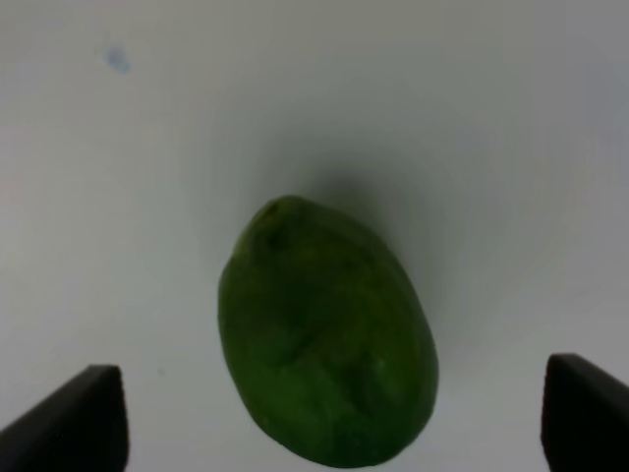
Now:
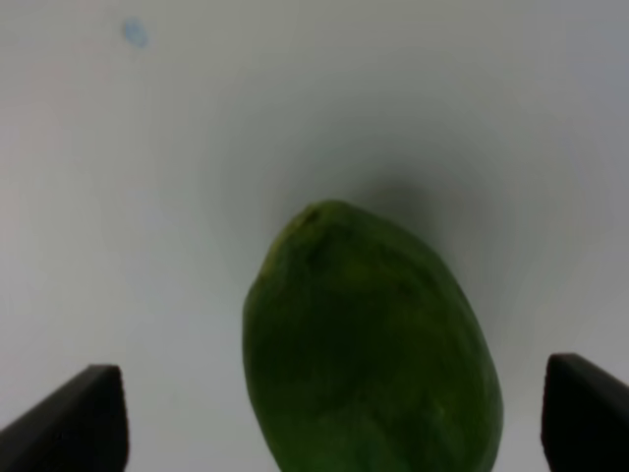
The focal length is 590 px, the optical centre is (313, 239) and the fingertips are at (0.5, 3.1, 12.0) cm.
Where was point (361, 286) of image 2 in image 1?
[311, 262]
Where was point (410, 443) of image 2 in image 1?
[355, 389]
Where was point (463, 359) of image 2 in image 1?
[397, 320]
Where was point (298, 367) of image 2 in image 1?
[261, 328]
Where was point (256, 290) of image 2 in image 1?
[228, 270]
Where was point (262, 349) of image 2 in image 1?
[232, 316]
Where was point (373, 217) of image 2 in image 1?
[322, 208]
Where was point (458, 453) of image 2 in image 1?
[397, 397]
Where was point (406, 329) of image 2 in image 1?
[348, 296]
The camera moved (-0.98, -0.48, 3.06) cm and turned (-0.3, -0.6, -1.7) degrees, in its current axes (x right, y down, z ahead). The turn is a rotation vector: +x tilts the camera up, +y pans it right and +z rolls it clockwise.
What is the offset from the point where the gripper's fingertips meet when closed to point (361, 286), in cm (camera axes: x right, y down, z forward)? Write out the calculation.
Match in image 1: (311, 262)
Lens distortion: small
Without the rotation = (311, 262) rotated by (0.3, 0.6, 1.7) degrees = (317, 259)
Disparity in x = 317 - 361 = -44 px
Pixels from centre = 317 - 313 = 4 px
Depth = (focal length * move right - pixels from centre * move ahead) / disparity = (590 * (-0.98) - 4 * 3.06) / (-44) = (-578.2 - 12.24) / (-44) = -590.44 / (-44) = 13.4 cm
Right of the camera = (x - centre x) * depth / focal length = (361 - 313) * 13.4 / 590 = 1.1 cm
Down from the camera = (y - centre y) * depth / focal length = (286 - 239) * 13.4 / 590 = 1.1 cm
From the fingertips = (right, down, depth) - fingertips = (1.1, 1.1, 13.4) - (0.5, 3.1, 12.0) = (0.6, -2.0, 1.4) cm
Between the fingers? no
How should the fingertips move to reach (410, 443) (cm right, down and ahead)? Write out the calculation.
Match in image 1: (355, 389)
Lens distortion: small
Without the rotation = (355, 389) rotated by (0.3, 0.6, 1.7) degrees = (357, 387)
Disparity in y = 387 - 443 = -56 px
Pixels from centre = 387 - 239 = 148 px
Depth = (focal length * move down - pixels from centre * move ahead) / disparity = (590 * (-0.48) - 148 * 3.06) / (-56) = (-283.2 - 452.88) / (-56) = -736.08 / (-56) = 13.1 cm
Right of the camera = (x - centre x) * depth / focal length = (410 - 313) * 13.1 / 590 = 2.2 cm
Down from the camera = (y - centre y) * depth / focal length = (443 - 239) * 13.1 / 590 = 4.5 cm
From the fingertips = (right, down, depth) - fingertips = (2.2, 4.5, 13.1) - (0.5, 3.1, 12.0) = (1.7, 1.4, 1.1) cm
Between the fingers? maybe
